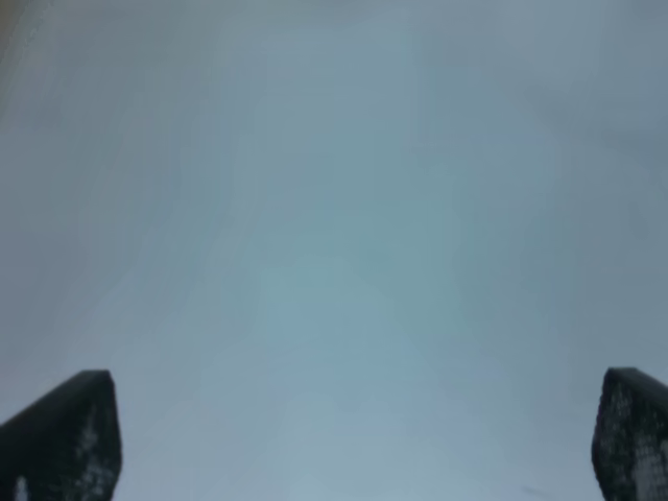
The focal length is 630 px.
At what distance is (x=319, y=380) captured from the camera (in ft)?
0.832

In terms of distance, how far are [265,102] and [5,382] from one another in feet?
0.509

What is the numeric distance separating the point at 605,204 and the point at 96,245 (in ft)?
0.642

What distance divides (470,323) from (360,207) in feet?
0.203

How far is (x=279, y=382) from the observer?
0.255 meters

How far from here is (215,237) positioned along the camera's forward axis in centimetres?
24.9

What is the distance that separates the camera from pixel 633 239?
24.0cm

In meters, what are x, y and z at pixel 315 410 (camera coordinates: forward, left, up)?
(0.255, 0.008, -0.064)

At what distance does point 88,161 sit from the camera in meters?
0.248

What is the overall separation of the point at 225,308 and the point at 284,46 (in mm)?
103

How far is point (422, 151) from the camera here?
0.240 meters

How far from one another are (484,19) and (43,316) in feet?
0.673

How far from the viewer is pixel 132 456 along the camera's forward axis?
262 mm

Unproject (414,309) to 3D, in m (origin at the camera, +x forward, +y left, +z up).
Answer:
(0.248, -0.031, -0.023)

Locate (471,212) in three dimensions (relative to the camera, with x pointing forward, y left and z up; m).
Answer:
(0.242, -0.051, 0.015)

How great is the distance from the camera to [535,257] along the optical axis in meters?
0.242

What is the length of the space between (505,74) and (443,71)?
0.023 meters

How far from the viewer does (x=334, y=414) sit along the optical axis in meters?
0.255
